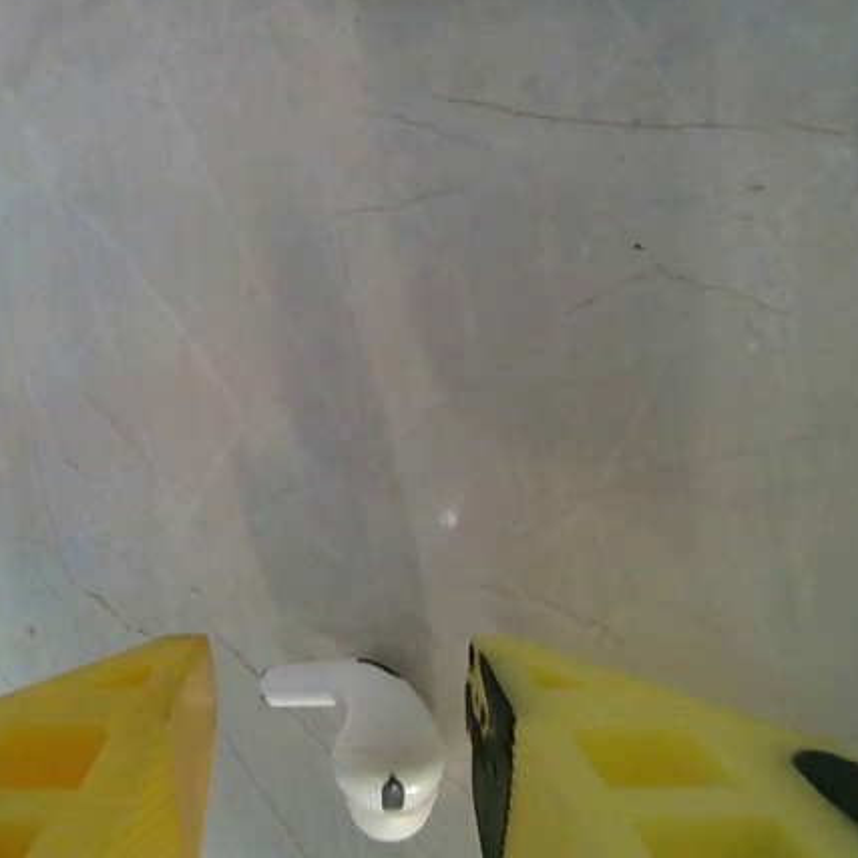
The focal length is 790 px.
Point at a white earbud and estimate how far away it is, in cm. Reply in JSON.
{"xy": [386, 756], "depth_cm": 10.4}
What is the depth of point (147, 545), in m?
0.15
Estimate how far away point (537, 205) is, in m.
0.09
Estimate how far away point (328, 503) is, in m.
0.12
